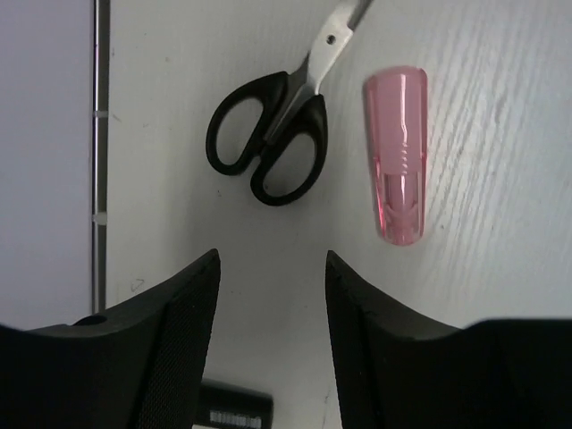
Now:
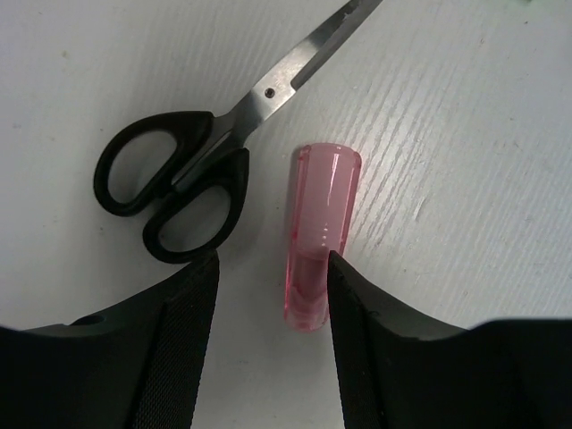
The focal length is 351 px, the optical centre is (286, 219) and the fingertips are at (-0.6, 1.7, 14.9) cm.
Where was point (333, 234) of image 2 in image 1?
[413, 151]
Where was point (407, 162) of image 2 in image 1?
[475, 66]
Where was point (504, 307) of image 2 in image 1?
out of view
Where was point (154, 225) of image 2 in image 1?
[258, 178]
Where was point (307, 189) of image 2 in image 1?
[380, 115]
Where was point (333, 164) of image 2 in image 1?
[401, 87]
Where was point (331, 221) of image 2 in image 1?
[408, 140]
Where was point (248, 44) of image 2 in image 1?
[304, 7]
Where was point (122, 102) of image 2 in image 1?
[215, 85]
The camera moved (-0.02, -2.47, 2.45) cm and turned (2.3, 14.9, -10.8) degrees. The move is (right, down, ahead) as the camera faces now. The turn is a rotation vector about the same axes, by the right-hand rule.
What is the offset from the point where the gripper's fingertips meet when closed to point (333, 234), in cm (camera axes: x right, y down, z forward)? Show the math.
Match in image 1: (413, 151)
Lens distortion: small
Without the rotation = (413, 151) rotated by (-2.3, -14.9, 10.8) degrees = (325, 184)
Parallax in y = 184 − 234 = -50 px
Pixels from centre = 184 − 219 = -35 px
Depth = (focal length × move down − pixels from centre × move ahead) ÷ parallax = (351 × (-2.47) − (-35) × 2.45) ÷ (-50) = (-866.97 − (-85.75)) ÷ (-50) = -781.22 ÷ (-50) = 15.6 cm
Right of the camera = (x − centre x) × depth ÷ focal length = (333 − 286) × 15.6 ÷ 351 = 2.1 cm
Down from the camera = (y − centre y) × depth ÷ focal length = (234 − 219) × 15.6 ÷ 351 = 0.7 cm
From the fingertips = (right, down, depth) − fingertips = (2.1, 0.7, 15.6) − (-0.6, 1.7, 14.9) = (2.7, -1.0, 0.7) cm
Would the fingertips close on that exact spot? maybe
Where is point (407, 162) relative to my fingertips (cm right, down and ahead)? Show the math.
Match in image 1: (475, 66)
Lens distortion: small
Without the rotation = (475, 66) rotated by (-2.3, -14.9, 10.8) degrees = (389, 123)
Parallax in y = 123 − 162 = -39 px
Pixels from centre = 123 − 219 = -96 px
Depth = (focal length × move down − pixels from centre × move ahead) ÷ parallax = (351 × (-2.47) − (-96) × 2.45) ÷ (-39) = (-866.97 − (-235.2)) ÷ (-39) = -631.77 ÷ (-39) = 16.2 cm
Right of the camera = (x − centre x) × depth ÷ focal length = (407 − 286) × 16.2 ÷ 351 = 5.6 cm
Down from the camera = (y − centre y) × depth ÷ focal length = (162 − 219) × 16.2 ÷ 351 = -2.6 cm
From the fingertips = (right, down, depth) − fingertips = (5.6, -2.6, 16.2) − (-0.6, 1.7, 14.9) = (6.2, -4.3, 1.3) cm
Would the fingertips close on that exact spot? no
